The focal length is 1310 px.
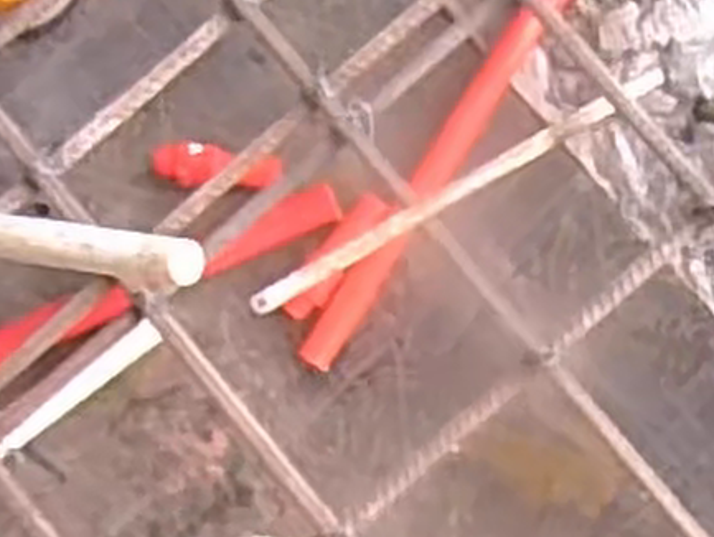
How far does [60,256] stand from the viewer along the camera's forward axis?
2.453 ft

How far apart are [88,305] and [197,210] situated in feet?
0.289

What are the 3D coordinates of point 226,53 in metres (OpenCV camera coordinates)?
(-0.088, -0.145, 0.883)

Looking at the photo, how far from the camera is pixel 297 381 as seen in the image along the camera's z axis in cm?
87.2

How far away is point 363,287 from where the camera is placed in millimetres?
874

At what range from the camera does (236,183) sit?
2.737ft

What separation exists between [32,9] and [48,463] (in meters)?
0.295

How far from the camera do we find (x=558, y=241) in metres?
0.861

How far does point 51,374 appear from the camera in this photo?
83.8cm

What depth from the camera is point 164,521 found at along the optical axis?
88.0 cm

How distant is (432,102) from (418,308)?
13.7 cm

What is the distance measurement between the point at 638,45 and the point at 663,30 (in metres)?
0.020

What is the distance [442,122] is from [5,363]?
311mm

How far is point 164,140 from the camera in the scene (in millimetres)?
894

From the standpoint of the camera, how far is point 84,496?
88.5 cm

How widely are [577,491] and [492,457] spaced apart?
0.059 m

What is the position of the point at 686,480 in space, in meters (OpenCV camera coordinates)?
(0.207, 0.132, 0.823)

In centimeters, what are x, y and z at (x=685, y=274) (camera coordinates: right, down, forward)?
(21.3, 0.4, 84.1)
